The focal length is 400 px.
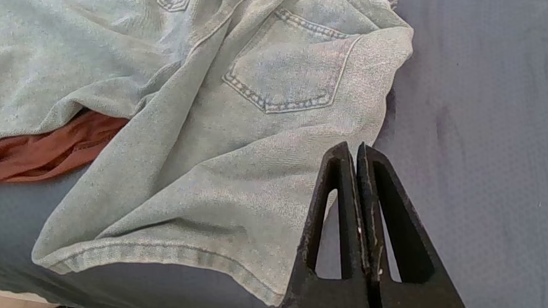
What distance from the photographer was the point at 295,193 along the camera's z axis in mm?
343

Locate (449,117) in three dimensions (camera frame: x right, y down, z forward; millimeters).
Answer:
(194, -40, 423)

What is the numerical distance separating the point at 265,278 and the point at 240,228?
0.054 meters

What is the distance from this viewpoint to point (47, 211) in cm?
43.4

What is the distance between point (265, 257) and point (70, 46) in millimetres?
304

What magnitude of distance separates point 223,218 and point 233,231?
1.8 centimetres

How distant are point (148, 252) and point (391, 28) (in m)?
0.316

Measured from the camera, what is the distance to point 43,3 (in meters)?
0.451

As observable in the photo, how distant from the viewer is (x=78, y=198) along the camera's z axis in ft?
1.289

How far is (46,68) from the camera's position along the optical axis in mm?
447

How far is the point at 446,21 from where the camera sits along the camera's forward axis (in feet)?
1.572

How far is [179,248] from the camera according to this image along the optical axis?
354 mm

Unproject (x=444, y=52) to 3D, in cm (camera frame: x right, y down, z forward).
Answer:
(20.4, -12.2, 45.9)

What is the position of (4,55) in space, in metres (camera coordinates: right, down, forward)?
(-0.278, -0.102, 0.445)

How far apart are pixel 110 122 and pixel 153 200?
0.114 meters

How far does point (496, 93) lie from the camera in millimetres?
431

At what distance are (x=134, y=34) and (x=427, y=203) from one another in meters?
0.360

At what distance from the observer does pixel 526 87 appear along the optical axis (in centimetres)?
43.2
